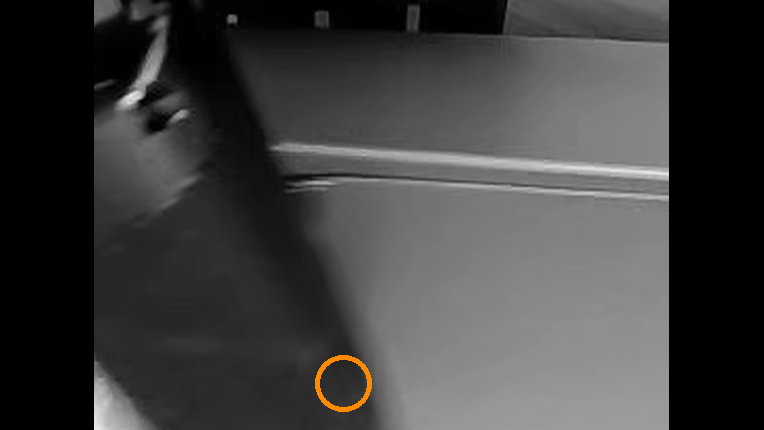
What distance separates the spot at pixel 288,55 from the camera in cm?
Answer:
roughly 9.1 cm
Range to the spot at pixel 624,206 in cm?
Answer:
roughly 9.8 cm
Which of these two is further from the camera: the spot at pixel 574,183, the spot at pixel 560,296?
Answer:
the spot at pixel 560,296
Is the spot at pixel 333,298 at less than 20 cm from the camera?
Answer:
yes
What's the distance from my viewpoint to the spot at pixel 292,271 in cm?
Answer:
roughly 6.7 cm
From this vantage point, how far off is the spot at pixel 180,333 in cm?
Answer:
roughly 6.3 cm
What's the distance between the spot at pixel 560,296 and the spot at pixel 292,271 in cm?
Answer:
roughly 6.3 cm
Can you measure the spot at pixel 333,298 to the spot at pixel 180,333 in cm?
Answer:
roughly 2.0 cm
